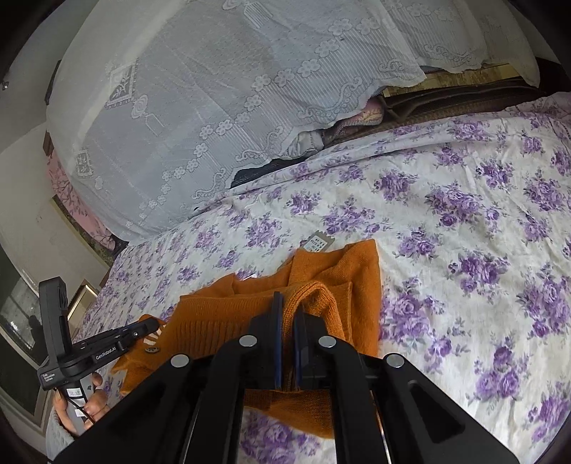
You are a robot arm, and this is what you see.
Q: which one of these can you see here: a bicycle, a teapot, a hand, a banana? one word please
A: hand
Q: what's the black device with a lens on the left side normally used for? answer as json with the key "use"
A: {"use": "taking photos or videos"}
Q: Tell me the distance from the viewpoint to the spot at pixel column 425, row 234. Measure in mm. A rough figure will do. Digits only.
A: 213
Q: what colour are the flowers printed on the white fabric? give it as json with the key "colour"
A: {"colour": "purple"}
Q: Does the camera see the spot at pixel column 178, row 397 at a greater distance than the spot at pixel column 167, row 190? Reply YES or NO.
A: NO.
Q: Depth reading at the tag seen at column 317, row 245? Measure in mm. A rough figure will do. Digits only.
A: 292
